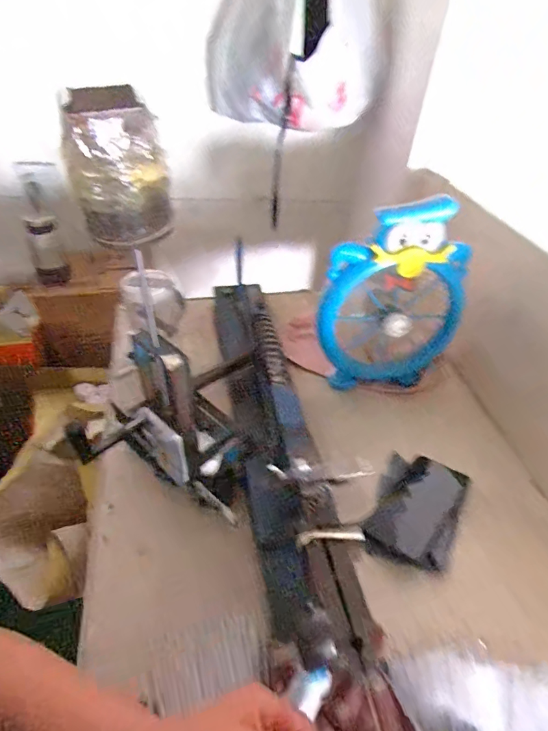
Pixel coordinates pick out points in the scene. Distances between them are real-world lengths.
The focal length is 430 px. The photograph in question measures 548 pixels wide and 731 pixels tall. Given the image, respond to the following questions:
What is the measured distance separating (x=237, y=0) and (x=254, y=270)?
0.751 metres

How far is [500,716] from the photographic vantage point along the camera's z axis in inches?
13.08

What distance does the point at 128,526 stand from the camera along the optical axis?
0.560 metres

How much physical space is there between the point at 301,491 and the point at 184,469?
0.473 feet

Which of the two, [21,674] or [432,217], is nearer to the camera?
[21,674]

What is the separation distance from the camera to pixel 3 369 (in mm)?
1079

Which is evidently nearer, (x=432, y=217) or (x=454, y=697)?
(x=454, y=697)

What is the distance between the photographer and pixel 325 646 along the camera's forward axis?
1.047ft

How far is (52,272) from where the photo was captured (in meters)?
1.092

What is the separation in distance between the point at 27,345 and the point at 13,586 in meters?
0.679

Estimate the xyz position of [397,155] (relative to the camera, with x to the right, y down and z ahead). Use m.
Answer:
(0.349, -0.595, 1.221)

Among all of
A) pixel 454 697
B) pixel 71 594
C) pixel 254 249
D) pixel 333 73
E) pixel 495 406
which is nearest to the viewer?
pixel 454 697

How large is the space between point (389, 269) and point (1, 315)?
1101 millimetres

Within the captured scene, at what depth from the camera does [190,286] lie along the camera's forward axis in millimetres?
1415

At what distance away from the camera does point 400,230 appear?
1.917 ft

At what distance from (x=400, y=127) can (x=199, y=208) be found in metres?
0.584

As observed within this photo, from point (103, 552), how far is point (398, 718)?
1.216 ft

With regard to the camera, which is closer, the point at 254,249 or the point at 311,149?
the point at 311,149

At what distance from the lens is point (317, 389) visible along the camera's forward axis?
77.7 cm

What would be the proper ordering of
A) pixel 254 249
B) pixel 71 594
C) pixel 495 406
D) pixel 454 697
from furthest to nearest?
pixel 254 249
pixel 495 406
pixel 71 594
pixel 454 697

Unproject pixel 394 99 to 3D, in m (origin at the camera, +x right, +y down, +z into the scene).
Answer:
(0.290, -0.641, 1.038)

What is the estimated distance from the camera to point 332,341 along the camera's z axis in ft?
2.295

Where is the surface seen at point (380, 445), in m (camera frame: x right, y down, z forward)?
(0.175, 0.131, 0.709)
